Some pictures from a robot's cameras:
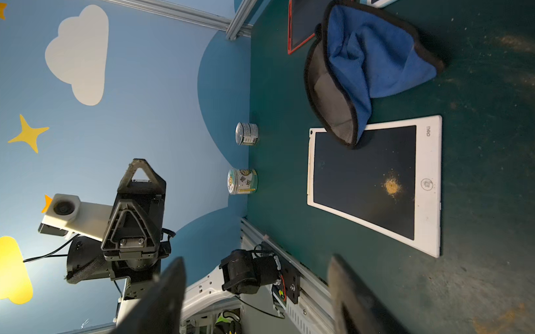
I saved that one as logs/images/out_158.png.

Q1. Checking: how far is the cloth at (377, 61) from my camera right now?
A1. approx. 326 mm

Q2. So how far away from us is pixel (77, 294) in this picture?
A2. approx. 687 mm

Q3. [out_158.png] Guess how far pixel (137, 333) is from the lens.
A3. approx. 63 mm

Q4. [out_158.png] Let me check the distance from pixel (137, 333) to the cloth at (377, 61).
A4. approx. 379 mm

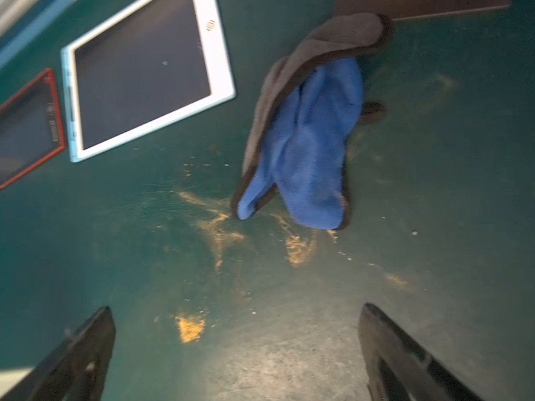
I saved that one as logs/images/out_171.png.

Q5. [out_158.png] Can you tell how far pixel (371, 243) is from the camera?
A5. approx. 362 mm

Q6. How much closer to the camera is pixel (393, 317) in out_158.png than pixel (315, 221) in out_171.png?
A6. 184 mm

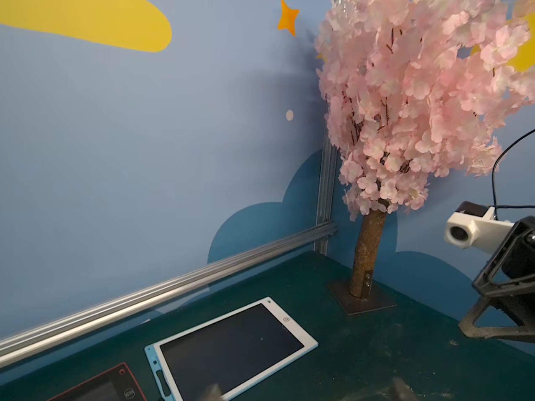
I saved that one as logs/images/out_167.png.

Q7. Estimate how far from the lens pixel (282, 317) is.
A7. approx. 592 mm

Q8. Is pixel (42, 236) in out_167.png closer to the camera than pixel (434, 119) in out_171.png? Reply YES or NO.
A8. NO

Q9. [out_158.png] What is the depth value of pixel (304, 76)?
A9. approx. 445 mm

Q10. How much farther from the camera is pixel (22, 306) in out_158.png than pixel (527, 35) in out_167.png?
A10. 290 mm

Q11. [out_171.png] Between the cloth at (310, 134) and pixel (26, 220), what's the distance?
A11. approx. 485 mm

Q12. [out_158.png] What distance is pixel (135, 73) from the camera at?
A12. approx. 704 mm

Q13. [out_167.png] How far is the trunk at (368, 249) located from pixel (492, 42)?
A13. approx. 405 mm

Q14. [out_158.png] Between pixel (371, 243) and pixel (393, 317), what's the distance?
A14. approx. 322 mm

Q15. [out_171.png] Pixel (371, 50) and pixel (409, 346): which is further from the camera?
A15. pixel (371, 50)

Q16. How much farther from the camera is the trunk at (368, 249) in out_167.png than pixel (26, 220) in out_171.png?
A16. 215 mm

